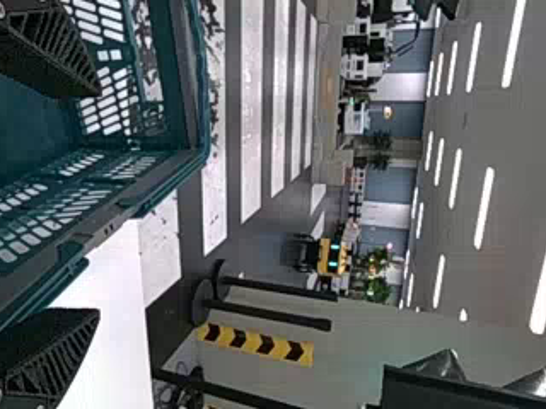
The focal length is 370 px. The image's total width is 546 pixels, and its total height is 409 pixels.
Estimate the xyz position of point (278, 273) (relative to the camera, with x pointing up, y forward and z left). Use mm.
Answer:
(-897, 4839, -65)

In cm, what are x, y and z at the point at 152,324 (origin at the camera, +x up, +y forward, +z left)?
(-65.8, 196.8, 65.8)

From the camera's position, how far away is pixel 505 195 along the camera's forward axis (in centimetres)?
501.3

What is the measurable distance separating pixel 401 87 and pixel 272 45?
11.051m

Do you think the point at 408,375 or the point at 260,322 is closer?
the point at 408,375

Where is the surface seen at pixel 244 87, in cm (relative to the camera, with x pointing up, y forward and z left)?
(94.4, 297.0, 23.2)

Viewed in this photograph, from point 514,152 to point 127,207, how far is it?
5628 millimetres

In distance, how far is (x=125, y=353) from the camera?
0.507 m

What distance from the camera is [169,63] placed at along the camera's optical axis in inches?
12.40

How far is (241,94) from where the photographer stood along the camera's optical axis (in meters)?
2.902

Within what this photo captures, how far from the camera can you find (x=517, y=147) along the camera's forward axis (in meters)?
4.791

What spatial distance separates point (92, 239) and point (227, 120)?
8.416ft

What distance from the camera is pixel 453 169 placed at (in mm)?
8273

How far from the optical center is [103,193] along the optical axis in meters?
0.283

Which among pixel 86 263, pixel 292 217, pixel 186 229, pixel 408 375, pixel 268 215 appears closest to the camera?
pixel 86 263

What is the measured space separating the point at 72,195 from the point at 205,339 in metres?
2.404

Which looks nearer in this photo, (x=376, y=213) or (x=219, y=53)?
(x=219, y=53)

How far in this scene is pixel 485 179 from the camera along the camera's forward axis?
584.4cm

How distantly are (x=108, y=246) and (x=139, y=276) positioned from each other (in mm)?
89

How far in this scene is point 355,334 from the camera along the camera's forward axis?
8.455ft

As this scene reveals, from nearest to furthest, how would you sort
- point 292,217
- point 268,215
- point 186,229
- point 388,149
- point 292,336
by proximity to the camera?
point 186,229, point 292,336, point 268,215, point 292,217, point 388,149

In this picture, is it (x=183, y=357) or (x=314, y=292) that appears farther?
(x=314, y=292)

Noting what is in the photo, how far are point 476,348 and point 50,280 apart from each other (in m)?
2.858
